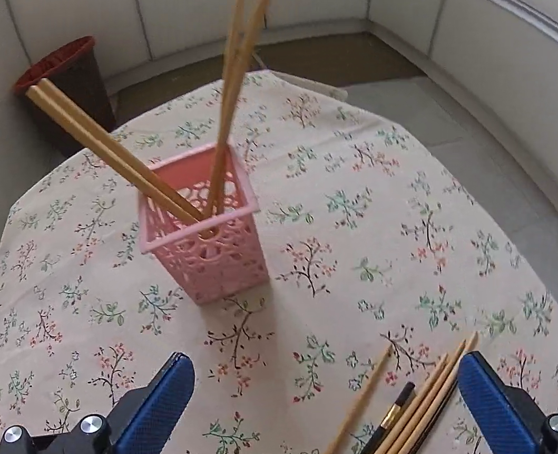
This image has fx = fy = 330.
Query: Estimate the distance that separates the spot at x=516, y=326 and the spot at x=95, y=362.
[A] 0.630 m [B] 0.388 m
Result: [B] 0.388 m
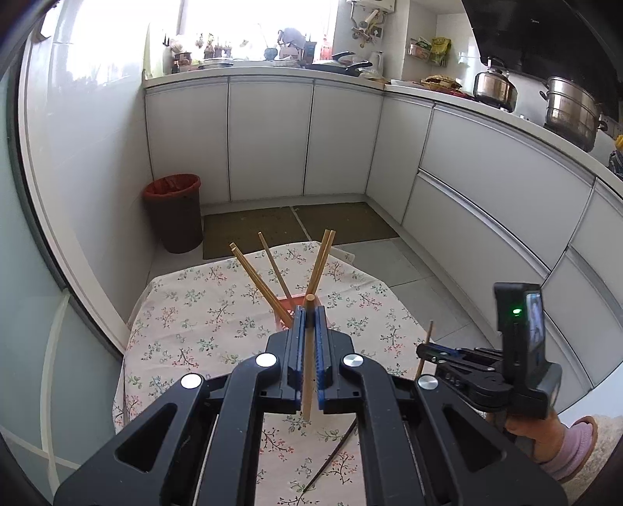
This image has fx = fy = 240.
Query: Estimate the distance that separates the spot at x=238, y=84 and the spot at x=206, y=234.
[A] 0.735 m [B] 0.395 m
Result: [A] 0.735 m
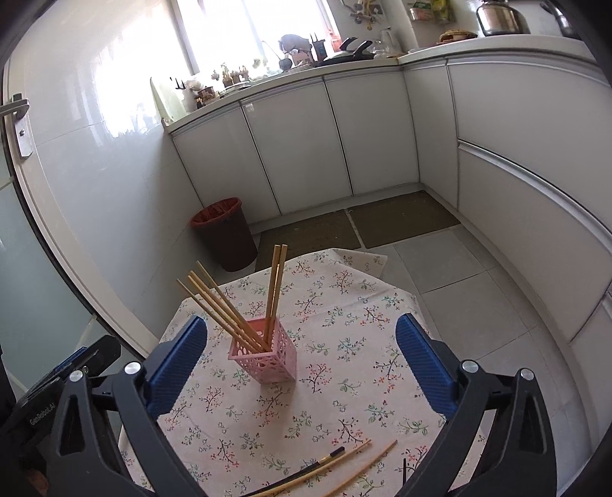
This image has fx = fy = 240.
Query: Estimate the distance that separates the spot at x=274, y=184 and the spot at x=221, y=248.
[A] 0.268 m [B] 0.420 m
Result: [B] 0.420 m
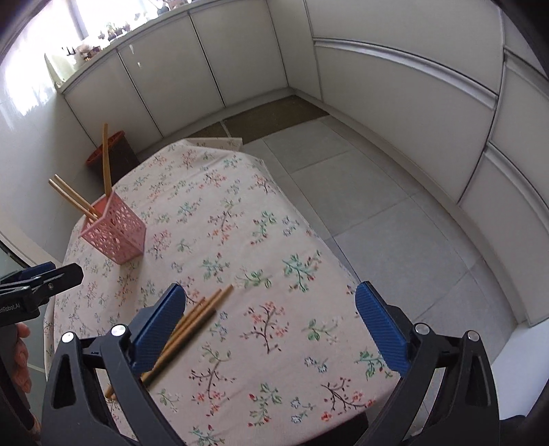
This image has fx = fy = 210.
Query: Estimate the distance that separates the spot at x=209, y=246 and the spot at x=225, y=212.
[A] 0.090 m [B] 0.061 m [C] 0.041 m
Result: [B] 0.061 m
